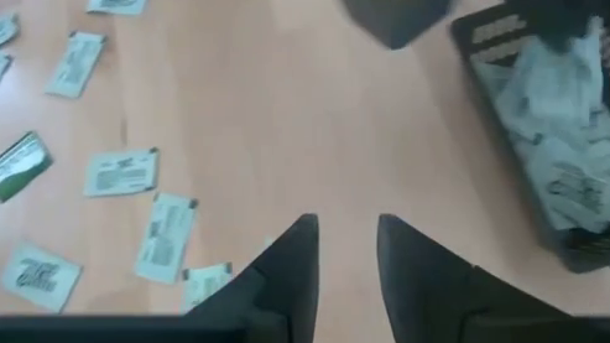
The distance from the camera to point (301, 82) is 31.0cm.
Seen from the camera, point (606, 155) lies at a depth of 23.6cm.
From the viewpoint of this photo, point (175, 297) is 27.9cm away.
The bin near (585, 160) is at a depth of 24.0cm.
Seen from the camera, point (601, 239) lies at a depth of 22.6cm.
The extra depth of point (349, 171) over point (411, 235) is 19.5cm.
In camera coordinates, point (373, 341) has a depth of 24.6cm.
